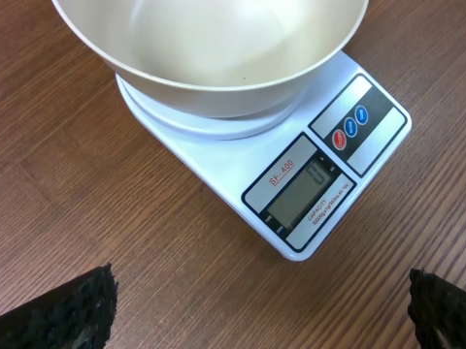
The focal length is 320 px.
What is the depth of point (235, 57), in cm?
21.8
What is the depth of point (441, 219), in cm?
25.1
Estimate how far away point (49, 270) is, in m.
0.204
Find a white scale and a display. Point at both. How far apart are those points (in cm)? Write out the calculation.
White scale: pixel (289, 161), depth ≈ 22.3 cm
Display: pixel (309, 185), depth ≈ 22.3 cm
Difference across the image ≈ 2.2 cm
Depth difference = 22.3 - 22.3 = 0.0 cm
Straight-line distance = sqrt(difference across the image^2 + depth difference^2) = sqrt(2.2^2 + 0.0^2) = 2.2 cm
